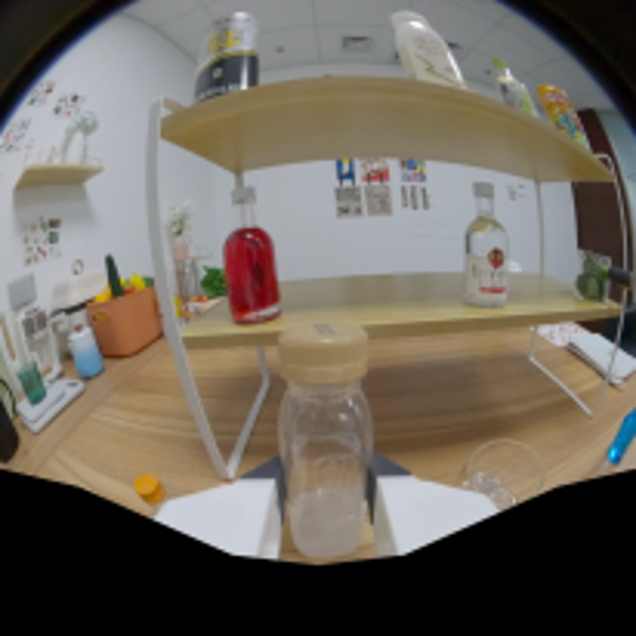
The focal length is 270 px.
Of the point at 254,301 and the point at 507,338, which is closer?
the point at 254,301

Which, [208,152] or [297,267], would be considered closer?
[208,152]

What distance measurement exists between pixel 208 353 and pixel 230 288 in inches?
16.30

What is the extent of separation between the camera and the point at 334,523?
0.097 metres

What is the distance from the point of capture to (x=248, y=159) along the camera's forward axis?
0.869ft

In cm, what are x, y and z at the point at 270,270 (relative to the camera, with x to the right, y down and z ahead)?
(-3.4, -3.4, 18.7)

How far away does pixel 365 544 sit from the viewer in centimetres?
15.1

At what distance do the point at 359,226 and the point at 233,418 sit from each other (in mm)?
1807

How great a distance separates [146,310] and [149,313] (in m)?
0.015

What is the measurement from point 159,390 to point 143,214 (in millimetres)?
1082

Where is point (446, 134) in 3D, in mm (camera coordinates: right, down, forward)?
(123, -179, 192)

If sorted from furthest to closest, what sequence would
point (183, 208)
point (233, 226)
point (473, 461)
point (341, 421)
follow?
point (233, 226) > point (183, 208) > point (473, 461) > point (341, 421)

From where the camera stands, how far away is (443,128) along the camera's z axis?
0.178 metres

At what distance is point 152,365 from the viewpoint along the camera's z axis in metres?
0.501

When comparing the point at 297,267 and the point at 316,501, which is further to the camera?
the point at 297,267

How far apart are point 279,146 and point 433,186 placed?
77.15 inches

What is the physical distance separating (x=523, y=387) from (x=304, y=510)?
384 mm

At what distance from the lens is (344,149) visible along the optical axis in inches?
10.42

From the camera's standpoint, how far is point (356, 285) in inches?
11.69

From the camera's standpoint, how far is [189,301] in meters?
0.623

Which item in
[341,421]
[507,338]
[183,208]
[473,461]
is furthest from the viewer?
[183,208]

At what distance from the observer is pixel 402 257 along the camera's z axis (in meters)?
1.941

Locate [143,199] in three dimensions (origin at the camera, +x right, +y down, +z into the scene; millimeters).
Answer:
(-863, -595, 1031)
